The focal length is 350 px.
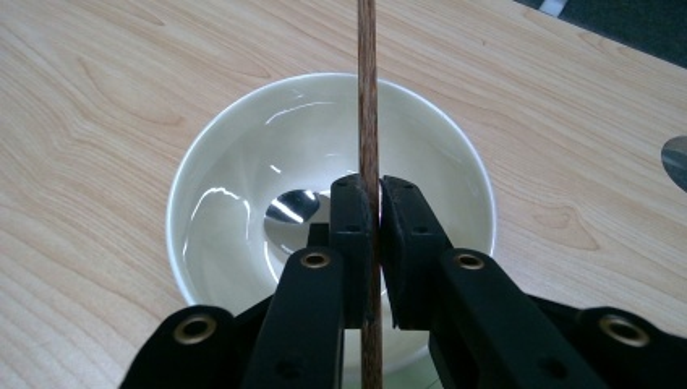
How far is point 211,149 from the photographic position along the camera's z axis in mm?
146

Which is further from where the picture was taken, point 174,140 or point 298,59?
point 298,59

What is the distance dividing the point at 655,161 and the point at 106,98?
363 mm

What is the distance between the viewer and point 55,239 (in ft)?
0.632

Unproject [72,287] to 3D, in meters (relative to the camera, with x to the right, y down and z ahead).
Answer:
(-0.141, 0.049, 0.182)

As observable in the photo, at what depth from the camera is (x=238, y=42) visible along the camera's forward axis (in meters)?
0.260

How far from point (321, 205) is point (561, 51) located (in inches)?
8.93

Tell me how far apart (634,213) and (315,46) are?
235 millimetres

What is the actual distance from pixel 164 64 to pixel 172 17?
4.9cm

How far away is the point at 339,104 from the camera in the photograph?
0.167 m

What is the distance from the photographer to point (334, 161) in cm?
19.0

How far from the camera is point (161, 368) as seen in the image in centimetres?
5.1

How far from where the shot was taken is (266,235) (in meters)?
0.180

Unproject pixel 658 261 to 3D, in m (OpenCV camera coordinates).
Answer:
(0.177, 0.038, 0.196)

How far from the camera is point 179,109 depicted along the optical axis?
0.232 metres

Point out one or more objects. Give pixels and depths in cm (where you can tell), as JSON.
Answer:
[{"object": "white bowl", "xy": [235, 185], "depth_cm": 16.5}, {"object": "metal spoon", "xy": [294, 205], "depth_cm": 18.2}, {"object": "thin brown chopstick", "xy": [368, 89]}]

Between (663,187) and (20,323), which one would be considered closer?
(20,323)

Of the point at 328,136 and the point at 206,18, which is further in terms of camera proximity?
the point at 206,18
